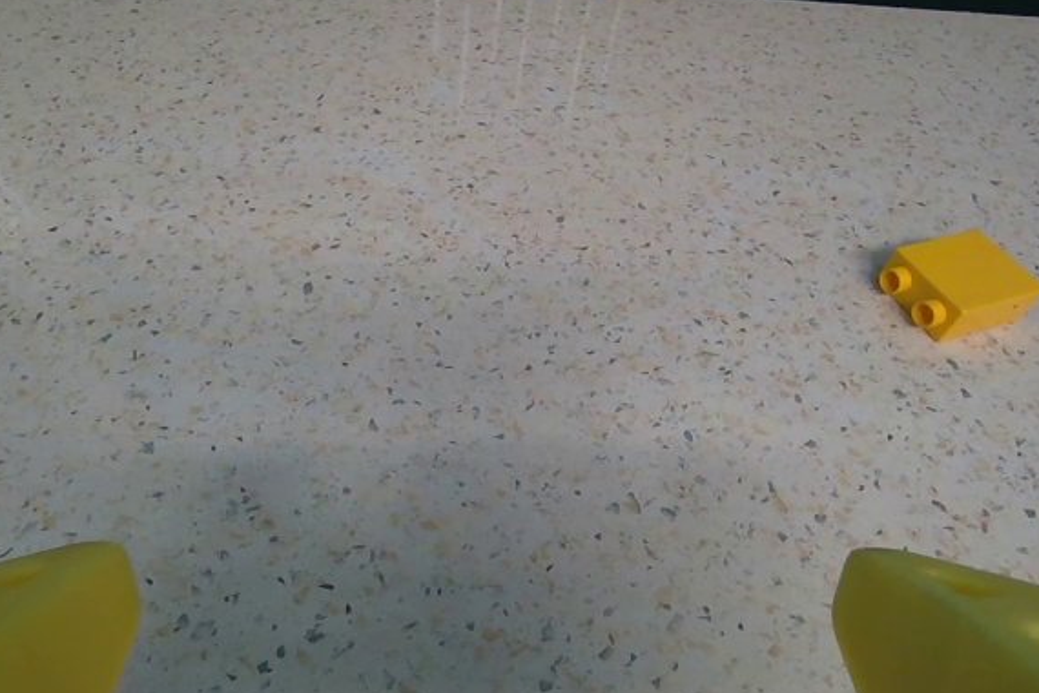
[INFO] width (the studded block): 3.8 cm.
